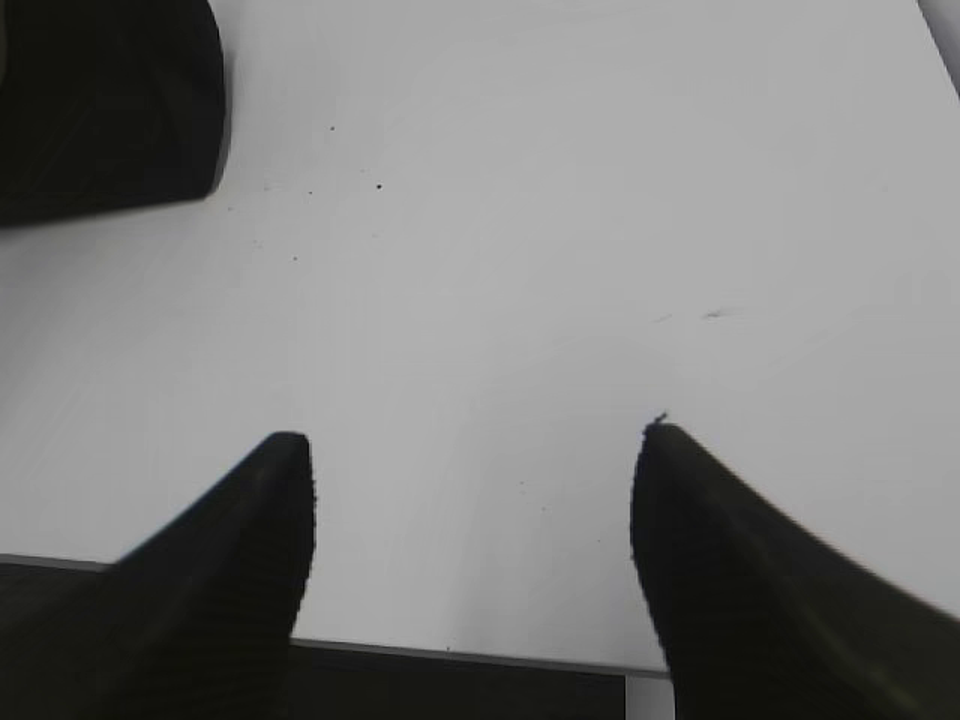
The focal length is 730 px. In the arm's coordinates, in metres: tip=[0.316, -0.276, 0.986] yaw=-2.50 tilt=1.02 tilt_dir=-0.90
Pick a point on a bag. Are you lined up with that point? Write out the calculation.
Bag: at (107, 107)
Where the gripper would land if lowered vertically: (494, 692)
Gap right in the image ≈ -0.201 m
Gap up in the image ≈ 0.284 m
Image right, in the arm's axes = (cos(yaw), sin(yaw)) = (cos(-2.50), sin(-2.50)) = (-0.801, -0.598)
Image up, in the arm's axes = (-sin(yaw), cos(yaw)) = (0.598, -0.801)
Move = gap right × image right + gap up × image up = -0.201 × (-0.801, -0.598) + 0.284 × (0.598, -0.801) = (0.331, -0.107) m
Target = tip + move = (0.316, -0.276) + (0.331, -0.107) = (0.647, -0.383) m
Length of the move = √(0.331² + (-0.107)²) = 0.348 m
Lined up (within 0.02 m)? 0.348 ≥ 0.02, so no
